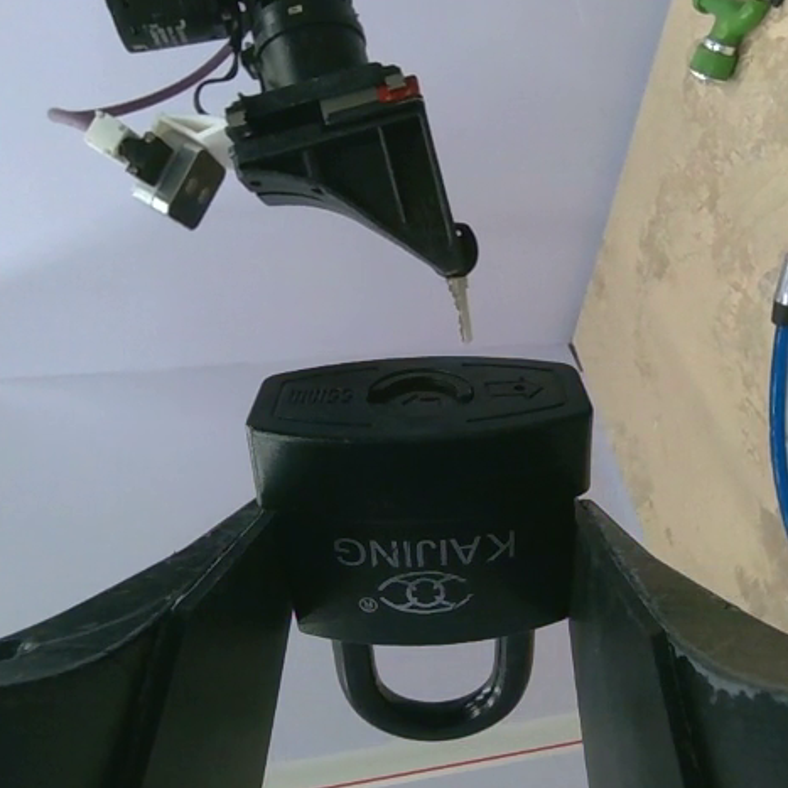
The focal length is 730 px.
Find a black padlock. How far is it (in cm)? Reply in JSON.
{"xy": [417, 453], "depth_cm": 11.2}
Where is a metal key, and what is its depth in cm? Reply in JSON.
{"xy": [458, 284], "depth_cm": 38.3}
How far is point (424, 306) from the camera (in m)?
1.105
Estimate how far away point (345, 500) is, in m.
0.117
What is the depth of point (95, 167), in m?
0.836
